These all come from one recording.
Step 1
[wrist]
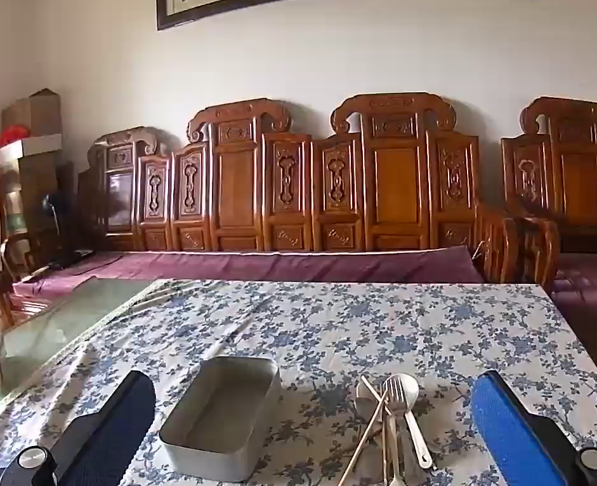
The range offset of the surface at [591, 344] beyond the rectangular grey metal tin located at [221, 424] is 329 millimetres.
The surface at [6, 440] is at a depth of 444 millimetres.
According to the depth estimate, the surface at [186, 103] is 1793 millimetres from the camera.
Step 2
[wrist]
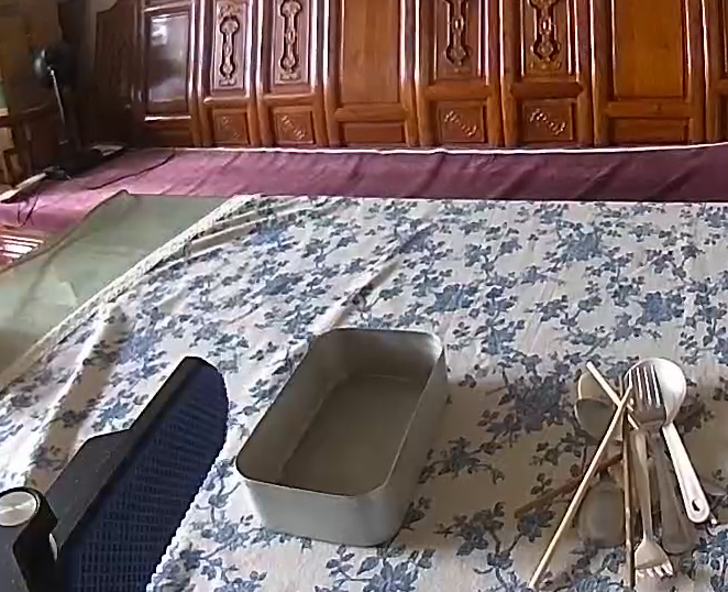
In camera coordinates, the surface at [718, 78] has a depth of 1305 millimetres.
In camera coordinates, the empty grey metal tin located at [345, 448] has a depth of 568 millimetres.
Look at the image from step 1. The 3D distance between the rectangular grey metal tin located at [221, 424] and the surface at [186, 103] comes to 1655 millimetres.
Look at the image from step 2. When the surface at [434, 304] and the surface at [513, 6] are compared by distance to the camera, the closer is the surface at [434, 304].
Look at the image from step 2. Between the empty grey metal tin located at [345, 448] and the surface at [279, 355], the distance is 171 millimetres.
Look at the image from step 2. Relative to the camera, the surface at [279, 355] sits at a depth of 709 millimetres.
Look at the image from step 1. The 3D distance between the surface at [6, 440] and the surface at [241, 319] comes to 552 millimetres.
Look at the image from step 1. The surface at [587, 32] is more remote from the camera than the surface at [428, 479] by 795 millimetres.
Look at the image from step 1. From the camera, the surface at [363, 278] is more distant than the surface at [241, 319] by 442 millimetres.
